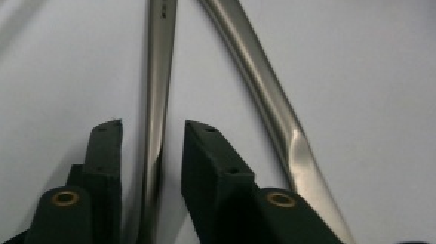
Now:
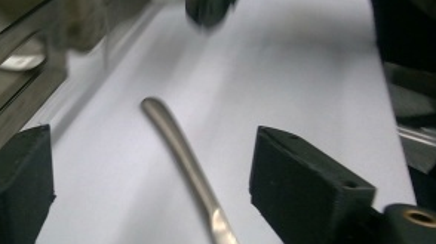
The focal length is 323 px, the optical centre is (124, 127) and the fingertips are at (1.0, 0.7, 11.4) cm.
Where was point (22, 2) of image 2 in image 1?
out of view
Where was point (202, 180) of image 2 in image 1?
[276, 87]
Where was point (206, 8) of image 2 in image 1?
out of view
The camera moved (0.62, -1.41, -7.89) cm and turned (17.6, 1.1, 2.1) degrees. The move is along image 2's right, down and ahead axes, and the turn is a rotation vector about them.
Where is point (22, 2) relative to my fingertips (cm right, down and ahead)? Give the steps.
Same point in image 1: out of view, so can't triangulate
Depth ≈ 27.5 cm
Right of the camera ≈ -8.7 cm
Down from the camera ≈ -10.8 cm
Offset = (right, down, depth) − fingertips = (-8.7, -10.8, 27.5) − (1.0, 0.7, 11.4) = (-9.7, -11.5, 16.1) cm
Between the fingers? no
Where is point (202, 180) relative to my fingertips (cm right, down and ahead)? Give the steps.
Same point in image 1: (276, 87)
Lens distortion: small
With the camera's turn undone = (276, 87) rotated by (-17.6, -1.1, -2.1) degrees = (270, 182)
Disparity in x = 270 − 202 = 68 px
Pixels from centre = 270 − 124 = 146 px
Depth = (focal length × move right − pixels from centre × move ahead) / disparity = (323 × 0.62 − 146 × (-7.89)) / 68 = (200.26 − (-1151.94)) / 68 = 1352.2 / 68 = 19.9 cm
Right of the camera = (x − centre x) × depth / focal length = (202 − 124) × 19.9 / 323 = 4.8 cm
Down from the camera = (y − centre y) × depth / focal length = (180 − 127) × 19.9 / 323 = 3.3 cm
Offset = (right, down, depth) − fingertips = (4.8, 3.3, 19.9) − (1.0, 0.7, 11.4) = (3.8, 2.6, 8.5) cm
Between the fingers? no
